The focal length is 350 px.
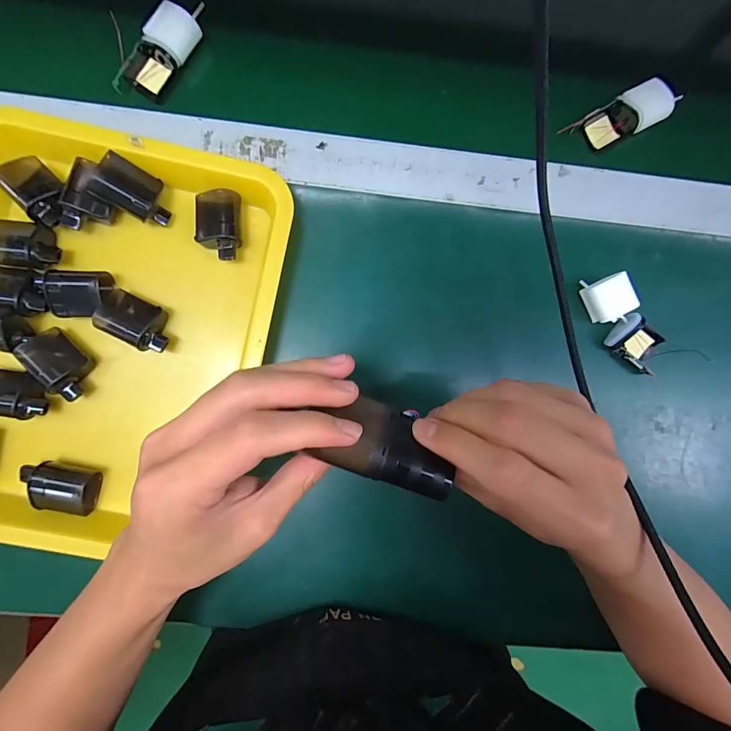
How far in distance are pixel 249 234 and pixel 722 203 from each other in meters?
0.445

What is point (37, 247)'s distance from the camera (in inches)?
11.21

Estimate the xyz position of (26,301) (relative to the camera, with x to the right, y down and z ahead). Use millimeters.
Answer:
(-271, -51, 282)

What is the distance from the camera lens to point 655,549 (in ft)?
0.665

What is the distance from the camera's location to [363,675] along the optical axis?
254 millimetres

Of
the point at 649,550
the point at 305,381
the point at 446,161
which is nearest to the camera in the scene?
the point at 305,381

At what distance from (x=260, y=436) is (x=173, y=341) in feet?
0.733

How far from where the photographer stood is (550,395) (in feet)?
0.565

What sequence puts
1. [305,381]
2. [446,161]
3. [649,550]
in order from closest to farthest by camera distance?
[305,381], [649,550], [446,161]

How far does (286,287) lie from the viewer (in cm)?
31.9

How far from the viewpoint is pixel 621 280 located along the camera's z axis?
12.12 inches

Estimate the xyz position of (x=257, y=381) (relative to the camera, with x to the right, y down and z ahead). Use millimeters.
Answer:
(-44, 7, 143)

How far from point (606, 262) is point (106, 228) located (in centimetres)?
45.7

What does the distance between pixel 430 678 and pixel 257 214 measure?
38.9 centimetres

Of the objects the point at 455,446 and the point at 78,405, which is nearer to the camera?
the point at 455,446

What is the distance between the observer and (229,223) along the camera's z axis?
29.3cm

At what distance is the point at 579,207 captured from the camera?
34.6 cm

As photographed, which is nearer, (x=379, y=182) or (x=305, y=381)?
(x=305, y=381)

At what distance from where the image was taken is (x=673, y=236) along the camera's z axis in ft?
1.099

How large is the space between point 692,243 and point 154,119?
0.507 m

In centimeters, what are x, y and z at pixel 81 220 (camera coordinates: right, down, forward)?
(-24.1, -12.2, 29.8)

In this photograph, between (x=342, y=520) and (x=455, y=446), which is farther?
(x=342, y=520)

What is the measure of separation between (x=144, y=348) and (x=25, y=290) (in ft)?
0.341
